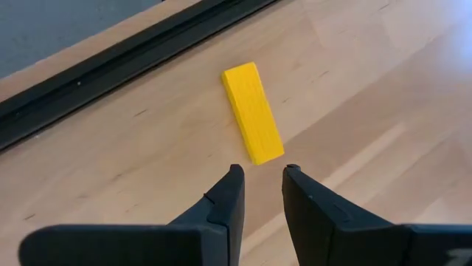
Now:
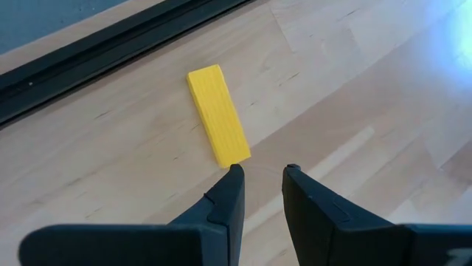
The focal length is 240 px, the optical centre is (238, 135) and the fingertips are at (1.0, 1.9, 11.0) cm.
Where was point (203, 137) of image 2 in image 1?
[238, 134]
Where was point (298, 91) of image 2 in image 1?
[330, 87]
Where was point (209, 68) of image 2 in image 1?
[245, 65]
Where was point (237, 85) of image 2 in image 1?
[271, 82]
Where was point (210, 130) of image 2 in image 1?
[244, 127]
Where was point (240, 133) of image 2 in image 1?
[273, 130]
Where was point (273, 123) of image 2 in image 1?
[306, 120]
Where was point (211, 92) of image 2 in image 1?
[247, 90]
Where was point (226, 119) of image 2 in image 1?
[260, 116]
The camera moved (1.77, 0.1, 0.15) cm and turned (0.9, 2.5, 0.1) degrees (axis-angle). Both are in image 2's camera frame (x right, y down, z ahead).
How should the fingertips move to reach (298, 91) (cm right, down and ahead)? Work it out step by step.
Same point in image 1: (330, 87)
Lens distortion: small
Corrected for the turn = (330, 87) rotated by (-0.9, -2.5, -0.1) degrees = (318, 91)
Disparity in x = 318 − 298 = 20 px
Pixels from centre = 318 − 238 = 80 px
Depth = (focal length × move right − pixels from centre × move ahead) / disparity = (240 × 1.77 − 80 × 0.15) / 20 = (424.8 − 12) / 20 = 412.8 / 20 = 20.6 cm
Right of the camera = (x − centre x) × depth / focal length = (298 − 238) × 20.6 / 240 = 5.2 cm
Down from the camera = (y − centre y) × depth / focal length = (91 − 135) × 20.6 / 240 = -3.8 cm
From the fingertips = (right, down, depth) − fingertips = (5.2, -3.8, 20.6) − (1.0, 1.9, 11.0) = (4.2, -5.7, 9.6) cm
Would the fingertips close on that exact spot? no
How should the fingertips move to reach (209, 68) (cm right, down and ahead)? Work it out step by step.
Same point in image 1: (245, 65)
Lens distortion: small
Corrected for the turn = (245, 65) rotated by (-0.9, -2.5, -0.1) degrees = (234, 69)
Disparity in x = 234 − 209 = 25 px
Pixels from centre = 234 − 238 = -4 px
Depth = (focal length × move right − pixels from centre × move ahead) / disparity = (240 × 1.77 − (-4) × 0.15) / 25 = (424.8 − (-0.6)) / 25 = 425.4 / 25 = 17.0 cm
Right of the camera = (x − centre x) × depth / focal length = (209 − 238) × 17.0 / 240 = -2.1 cm
Down from the camera = (y − centre y) × depth / focal length = (68 − 135) × 17.0 / 240 = -4.7 cm
From the fingertips = (right, down, depth) − fingertips = (-2.1, -4.7, 17.0) − (1.0, 1.9, 11.0) = (-3.1, -6.6, 6.0) cm
Would the fingertips close on that exact spot? no
